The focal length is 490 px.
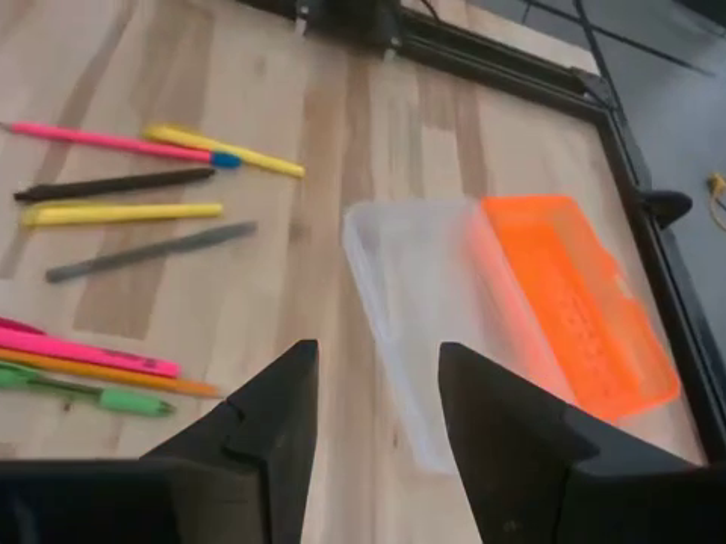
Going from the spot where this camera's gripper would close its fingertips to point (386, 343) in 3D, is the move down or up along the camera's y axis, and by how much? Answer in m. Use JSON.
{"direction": "down", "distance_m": 0.032}

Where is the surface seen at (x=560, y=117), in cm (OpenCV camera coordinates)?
(25.7, -20.2, 65.8)

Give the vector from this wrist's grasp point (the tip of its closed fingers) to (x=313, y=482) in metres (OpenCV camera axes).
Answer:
(-0.036, 0.117, 0.206)

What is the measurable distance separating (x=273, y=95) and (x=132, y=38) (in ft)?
0.455

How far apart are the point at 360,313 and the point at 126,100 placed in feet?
0.884

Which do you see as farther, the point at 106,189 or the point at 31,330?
the point at 106,189

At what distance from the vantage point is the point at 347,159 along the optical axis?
18.60 inches

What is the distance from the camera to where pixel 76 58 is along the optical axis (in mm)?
412

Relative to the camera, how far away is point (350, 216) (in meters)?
0.393

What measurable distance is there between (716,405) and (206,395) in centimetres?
45.8

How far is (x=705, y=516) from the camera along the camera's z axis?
1.62 inches

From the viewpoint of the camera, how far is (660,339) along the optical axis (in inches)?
19.93

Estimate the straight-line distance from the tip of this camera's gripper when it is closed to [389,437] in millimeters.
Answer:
261

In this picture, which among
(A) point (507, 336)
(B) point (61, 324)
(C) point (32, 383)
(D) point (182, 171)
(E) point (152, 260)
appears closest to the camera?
(C) point (32, 383)

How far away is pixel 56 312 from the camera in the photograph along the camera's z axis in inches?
12.04

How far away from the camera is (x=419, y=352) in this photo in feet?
1.280

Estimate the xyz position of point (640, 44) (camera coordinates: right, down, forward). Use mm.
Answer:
(1702, -1400, 3115)

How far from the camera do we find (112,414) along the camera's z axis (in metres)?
0.290

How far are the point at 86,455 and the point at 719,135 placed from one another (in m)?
3.502

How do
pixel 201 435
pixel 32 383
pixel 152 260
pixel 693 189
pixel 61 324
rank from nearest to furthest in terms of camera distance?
pixel 201 435 → pixel 32 383 → pixel 61 324 → pixel 152 260 → pixel 693 189

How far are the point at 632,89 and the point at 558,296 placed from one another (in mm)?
2839

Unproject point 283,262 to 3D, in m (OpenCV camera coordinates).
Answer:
(-0.063, -0.008, 0.389)

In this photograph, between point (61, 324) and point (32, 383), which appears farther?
point (61, 324)

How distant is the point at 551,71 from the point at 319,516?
2.041ft

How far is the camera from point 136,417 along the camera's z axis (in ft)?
0.964

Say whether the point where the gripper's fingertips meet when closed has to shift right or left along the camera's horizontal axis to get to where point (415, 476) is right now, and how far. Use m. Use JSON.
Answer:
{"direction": "right", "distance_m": 0.032}

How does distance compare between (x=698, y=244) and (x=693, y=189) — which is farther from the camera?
(x=693, y=189)
